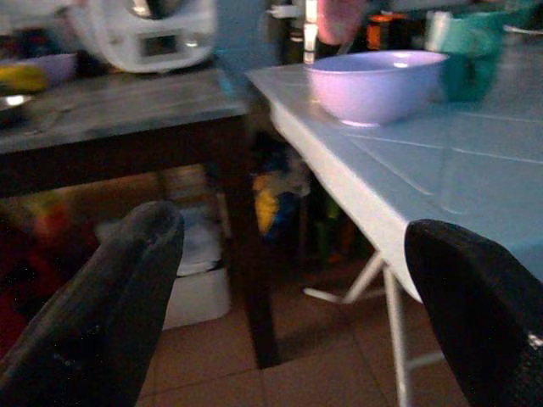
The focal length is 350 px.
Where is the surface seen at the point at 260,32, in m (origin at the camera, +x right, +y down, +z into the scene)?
(-0.041, -0.495, 0.995)

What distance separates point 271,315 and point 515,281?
788 millimetres

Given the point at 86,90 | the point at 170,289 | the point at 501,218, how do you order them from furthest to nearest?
the point at 86,90
the point at 501,218
the point at 170,289

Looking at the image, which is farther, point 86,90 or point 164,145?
point 86,90

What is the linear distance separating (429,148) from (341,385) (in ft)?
2.378

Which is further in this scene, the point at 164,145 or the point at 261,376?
the point at 261,376

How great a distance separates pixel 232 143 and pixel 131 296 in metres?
0.498

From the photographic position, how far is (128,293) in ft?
0.210

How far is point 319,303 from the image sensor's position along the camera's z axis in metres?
1.048

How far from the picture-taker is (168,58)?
804 mm

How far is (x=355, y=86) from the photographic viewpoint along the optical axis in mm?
296

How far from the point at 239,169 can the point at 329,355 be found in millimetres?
596

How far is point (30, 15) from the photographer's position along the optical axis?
3.019 ft

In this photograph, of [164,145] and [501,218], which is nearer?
[501,218]

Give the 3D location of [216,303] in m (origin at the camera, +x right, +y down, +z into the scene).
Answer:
(-0.169, 0.295, 1.014)

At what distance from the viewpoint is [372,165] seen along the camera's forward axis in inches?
11.38

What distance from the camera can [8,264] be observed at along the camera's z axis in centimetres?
82.1

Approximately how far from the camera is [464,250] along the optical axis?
0.076 m

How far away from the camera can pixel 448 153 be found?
11.51 inches

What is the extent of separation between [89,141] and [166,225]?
0.484m

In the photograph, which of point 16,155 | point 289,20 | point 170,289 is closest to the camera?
point 170,289

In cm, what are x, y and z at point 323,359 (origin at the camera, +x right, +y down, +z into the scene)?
(12.9, 41.0, 89.5)

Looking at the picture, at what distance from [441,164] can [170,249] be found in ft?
0.831
